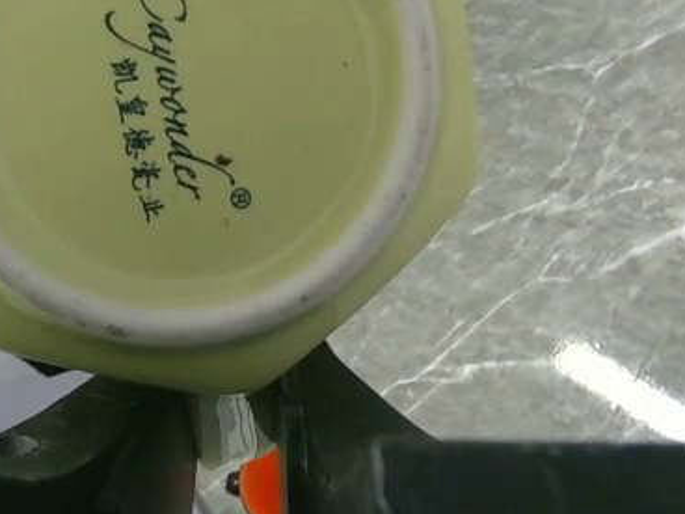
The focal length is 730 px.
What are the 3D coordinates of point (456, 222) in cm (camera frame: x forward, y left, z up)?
(69.6, -10.5, 3.3)

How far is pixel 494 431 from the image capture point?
582 millimetres

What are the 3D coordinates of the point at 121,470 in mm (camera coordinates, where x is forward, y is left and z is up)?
(63, 19, -19)

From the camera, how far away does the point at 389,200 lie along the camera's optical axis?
8.2 centimetres

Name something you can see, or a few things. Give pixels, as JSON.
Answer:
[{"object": "handle", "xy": [246, 416]}]

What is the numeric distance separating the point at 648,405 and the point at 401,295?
9.45 inches

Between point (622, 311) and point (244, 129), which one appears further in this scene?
point (622, 311)

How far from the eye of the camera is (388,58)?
0.080 m

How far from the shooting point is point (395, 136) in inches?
3.20

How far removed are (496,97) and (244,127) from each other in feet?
2.271

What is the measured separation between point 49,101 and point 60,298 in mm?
21

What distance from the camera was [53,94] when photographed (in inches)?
2.95

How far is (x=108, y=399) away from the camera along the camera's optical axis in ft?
0.288

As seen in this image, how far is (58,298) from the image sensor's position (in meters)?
0.075

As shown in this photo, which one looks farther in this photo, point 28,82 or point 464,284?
point 464,284

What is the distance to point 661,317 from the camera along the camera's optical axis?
545 mm

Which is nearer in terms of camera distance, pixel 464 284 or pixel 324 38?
pixel 324 38

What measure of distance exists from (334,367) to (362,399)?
0.012m
